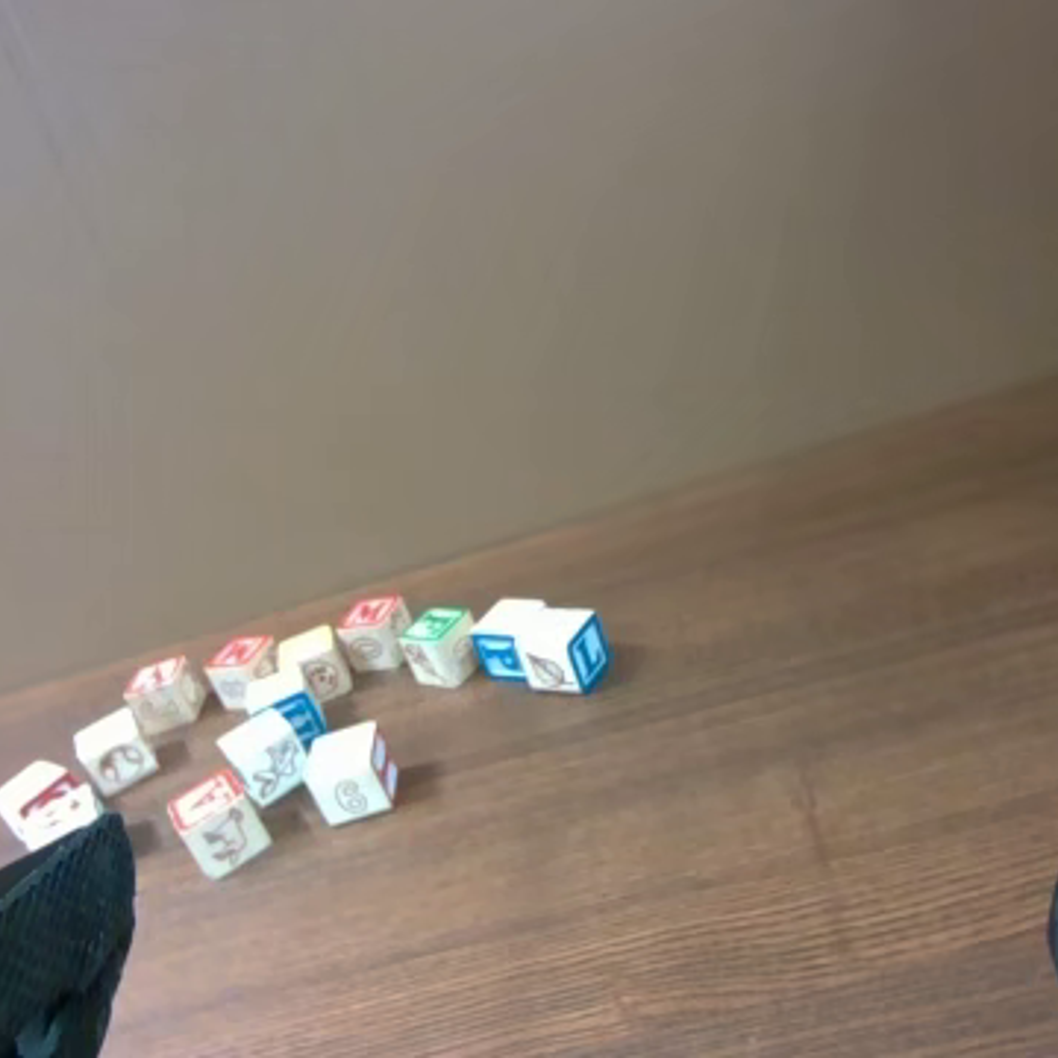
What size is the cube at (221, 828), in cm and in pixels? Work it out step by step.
True size ~ 4.0 cm
Edge pixels: (194, 786), (243, 863)
Size in the image = sqrt((243 - 194)**2 + (863 - 786)**2) = 91 px
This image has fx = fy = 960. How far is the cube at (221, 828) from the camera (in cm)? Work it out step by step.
Depth = focal length * true size / size in the image = 960 * 4.0 / 91 = 42.2 cm
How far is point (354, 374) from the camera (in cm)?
59.0
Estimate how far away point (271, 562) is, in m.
0.638
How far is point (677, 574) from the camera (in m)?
0.531
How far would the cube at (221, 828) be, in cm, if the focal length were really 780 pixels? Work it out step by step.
Depth = focal length * true size / size in the image = 780 * 4.0 / 91 = 34.3 cm
